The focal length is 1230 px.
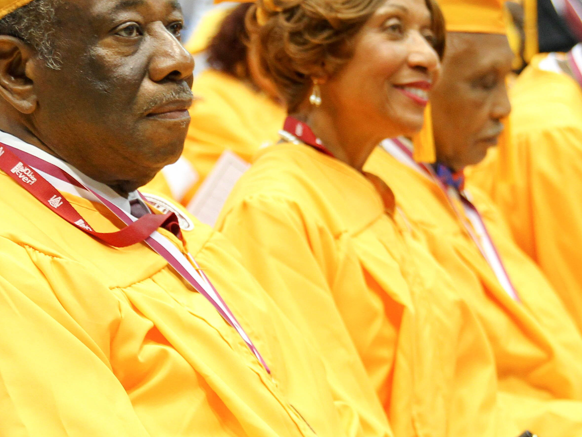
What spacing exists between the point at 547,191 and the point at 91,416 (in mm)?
2191

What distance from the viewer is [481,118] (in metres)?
3.31

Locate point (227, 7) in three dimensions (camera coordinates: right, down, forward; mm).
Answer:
(-253, -842, 4982)

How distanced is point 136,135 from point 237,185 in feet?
2.71

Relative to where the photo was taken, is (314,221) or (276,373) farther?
(314,221)

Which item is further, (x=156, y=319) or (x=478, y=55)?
(x=478, y=55)

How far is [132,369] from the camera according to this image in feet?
5.90

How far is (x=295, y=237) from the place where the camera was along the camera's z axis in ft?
8.32

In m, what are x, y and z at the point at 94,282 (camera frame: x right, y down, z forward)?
(-0.28, 0.09, 1.78)

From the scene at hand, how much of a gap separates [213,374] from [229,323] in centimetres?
13

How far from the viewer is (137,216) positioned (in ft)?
6.68

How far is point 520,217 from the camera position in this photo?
366 cm

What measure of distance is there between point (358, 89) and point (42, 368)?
1.33 meters

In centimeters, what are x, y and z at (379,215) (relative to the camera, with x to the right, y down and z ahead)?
(20, -1, 280)

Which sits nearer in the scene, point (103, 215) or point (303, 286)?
point (103, 215)

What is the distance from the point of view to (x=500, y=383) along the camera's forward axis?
122 inches

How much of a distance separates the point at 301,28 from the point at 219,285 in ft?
2.86

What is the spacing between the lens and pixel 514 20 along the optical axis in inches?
297

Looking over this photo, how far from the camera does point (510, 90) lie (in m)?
4.46

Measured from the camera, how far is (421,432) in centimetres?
264

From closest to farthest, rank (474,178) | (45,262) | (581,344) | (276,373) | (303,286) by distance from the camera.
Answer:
(45,262) < (276,373) < (303,286) < (581,344) < (474,178)

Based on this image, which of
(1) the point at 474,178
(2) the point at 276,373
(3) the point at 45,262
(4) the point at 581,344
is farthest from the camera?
(1) the point at 474,178

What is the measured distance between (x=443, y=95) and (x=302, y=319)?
1.10 m
